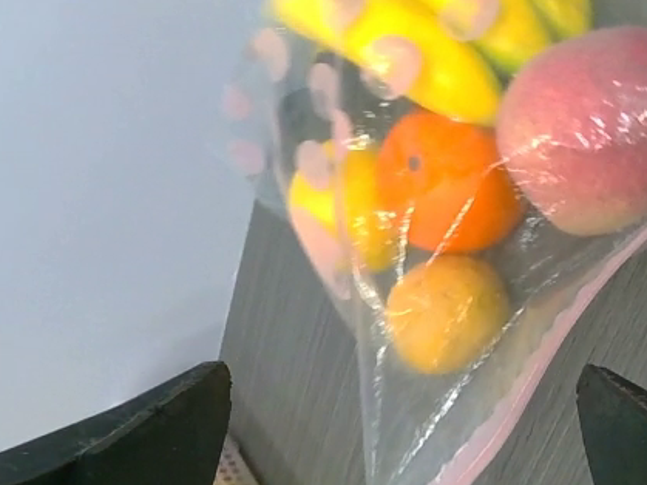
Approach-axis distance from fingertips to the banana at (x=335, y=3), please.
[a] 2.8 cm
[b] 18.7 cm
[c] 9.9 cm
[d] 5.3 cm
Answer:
b
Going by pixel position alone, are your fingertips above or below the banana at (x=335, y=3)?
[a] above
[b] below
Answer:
b
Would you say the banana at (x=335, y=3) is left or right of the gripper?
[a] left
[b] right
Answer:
a
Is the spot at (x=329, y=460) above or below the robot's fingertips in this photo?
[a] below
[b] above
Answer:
a
